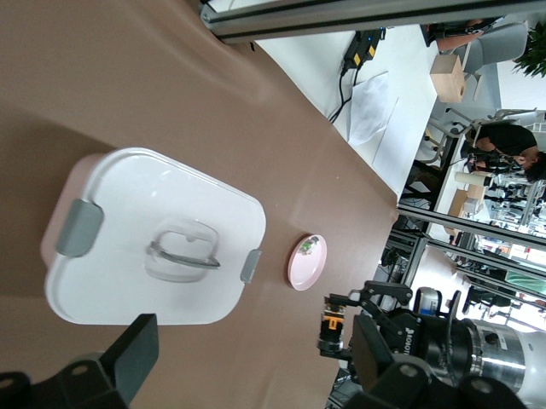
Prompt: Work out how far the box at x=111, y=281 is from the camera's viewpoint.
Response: About 41.8 cm

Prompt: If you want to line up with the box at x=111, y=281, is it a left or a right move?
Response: Left

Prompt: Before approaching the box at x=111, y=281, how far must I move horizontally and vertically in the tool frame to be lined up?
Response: Left: 19.9 cm; down: 5.4 cm

